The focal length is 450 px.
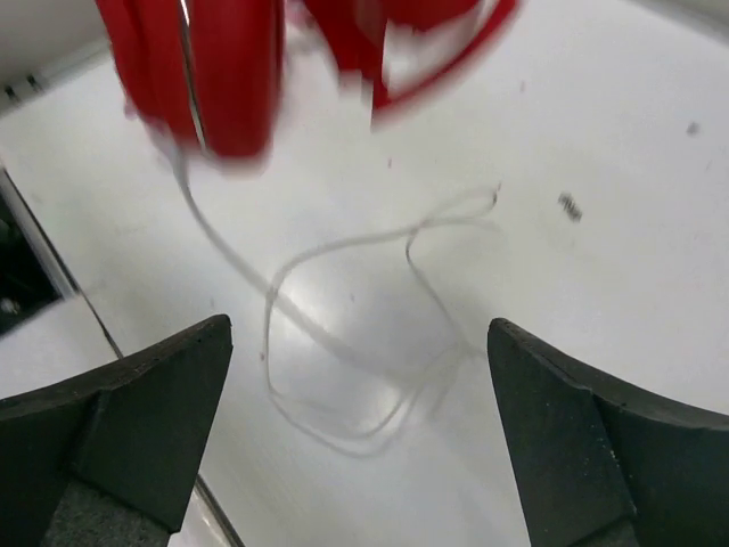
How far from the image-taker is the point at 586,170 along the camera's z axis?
434mm

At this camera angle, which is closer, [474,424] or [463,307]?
[474,424]

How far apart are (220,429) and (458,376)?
18.9 cm

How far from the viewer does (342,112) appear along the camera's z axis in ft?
1.618

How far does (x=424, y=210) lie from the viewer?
16.72 inches

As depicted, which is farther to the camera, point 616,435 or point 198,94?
point 198,94

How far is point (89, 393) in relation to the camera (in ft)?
0.268

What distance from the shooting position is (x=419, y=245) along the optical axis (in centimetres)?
40.7

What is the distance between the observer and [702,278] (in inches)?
14.68

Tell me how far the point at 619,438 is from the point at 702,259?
39.9 centimetres

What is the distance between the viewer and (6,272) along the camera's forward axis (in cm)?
41.5

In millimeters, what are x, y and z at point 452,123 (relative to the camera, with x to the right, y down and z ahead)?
(83, -156, 474)

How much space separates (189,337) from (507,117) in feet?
1.446

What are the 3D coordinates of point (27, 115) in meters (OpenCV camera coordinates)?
(-0.413, -0.184, 0.527)

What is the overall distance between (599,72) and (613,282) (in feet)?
0.870

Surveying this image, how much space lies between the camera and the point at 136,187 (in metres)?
0.463

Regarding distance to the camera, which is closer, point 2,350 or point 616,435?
point 616,435
